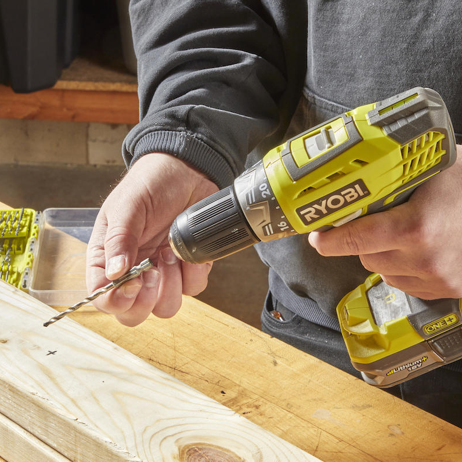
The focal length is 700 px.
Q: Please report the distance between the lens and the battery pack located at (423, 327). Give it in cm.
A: 52.7 centimetres
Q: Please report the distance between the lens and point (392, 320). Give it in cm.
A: 54.1 centimetres
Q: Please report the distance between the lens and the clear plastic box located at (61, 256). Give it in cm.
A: 66.6 centimetres
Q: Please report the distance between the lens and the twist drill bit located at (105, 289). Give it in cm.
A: 52.1 centimetres
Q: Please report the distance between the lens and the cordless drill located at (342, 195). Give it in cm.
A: 44.1 centimetres
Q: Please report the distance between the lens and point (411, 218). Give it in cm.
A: 44.8 centimetres
